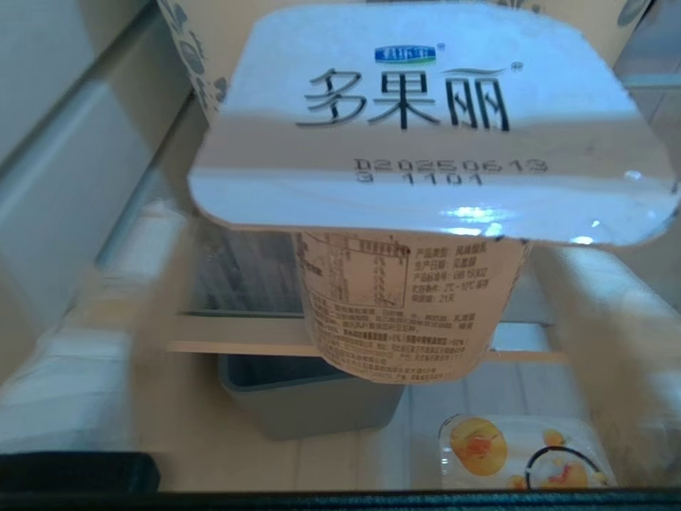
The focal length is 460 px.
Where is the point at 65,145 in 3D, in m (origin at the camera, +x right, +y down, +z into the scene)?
(-0.078, -0.031, 0.127)

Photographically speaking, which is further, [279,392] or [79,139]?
[279,392]

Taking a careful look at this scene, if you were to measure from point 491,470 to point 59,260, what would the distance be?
0.546 ft

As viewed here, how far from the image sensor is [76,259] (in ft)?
0.45

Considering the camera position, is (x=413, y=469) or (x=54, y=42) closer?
(x=54, y=42)

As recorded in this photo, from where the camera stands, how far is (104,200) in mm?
145

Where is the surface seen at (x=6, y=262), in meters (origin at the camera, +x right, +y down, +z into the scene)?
(-0.084, 0.002, 0.111)

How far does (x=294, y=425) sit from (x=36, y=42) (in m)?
0.19

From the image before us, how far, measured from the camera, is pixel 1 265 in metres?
0.11

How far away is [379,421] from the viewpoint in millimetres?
245

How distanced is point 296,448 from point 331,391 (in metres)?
0.06

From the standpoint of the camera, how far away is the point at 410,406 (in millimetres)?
259

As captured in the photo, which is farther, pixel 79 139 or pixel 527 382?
pixel 527 382

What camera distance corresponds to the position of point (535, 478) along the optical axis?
17.4 cm

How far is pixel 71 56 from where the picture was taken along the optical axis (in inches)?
5.01

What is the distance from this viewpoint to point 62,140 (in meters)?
0.13

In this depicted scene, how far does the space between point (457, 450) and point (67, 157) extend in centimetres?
17.1
